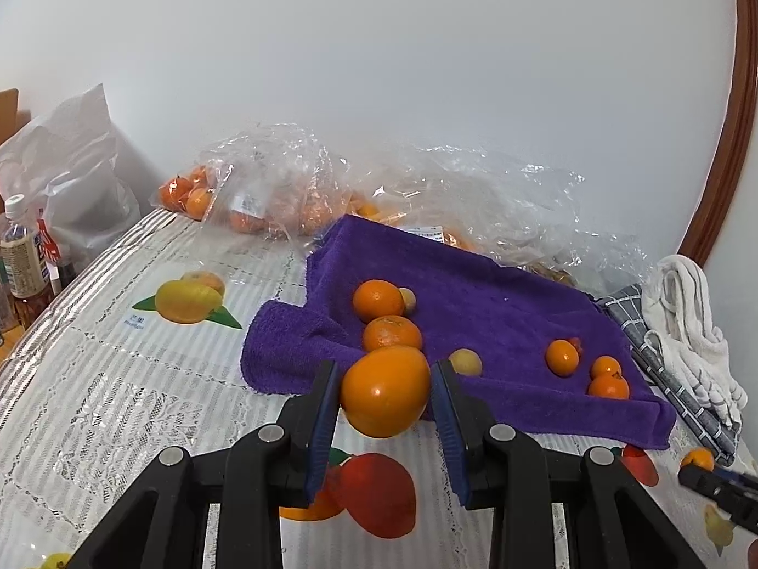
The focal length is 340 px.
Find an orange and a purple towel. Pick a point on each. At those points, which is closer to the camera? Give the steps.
Orange: pixel (384, 391), depth ≈ 10.7 cm
Purple towel: pixel (501, 309), depth ≈ 35.7 cm
Comparison: 10.7 < 35.7
Closer: orange
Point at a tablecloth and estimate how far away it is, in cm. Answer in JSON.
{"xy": [116, 396], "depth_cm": 14.1}
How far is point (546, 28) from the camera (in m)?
0.341
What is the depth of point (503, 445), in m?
0.071
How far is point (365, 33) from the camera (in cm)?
34.8
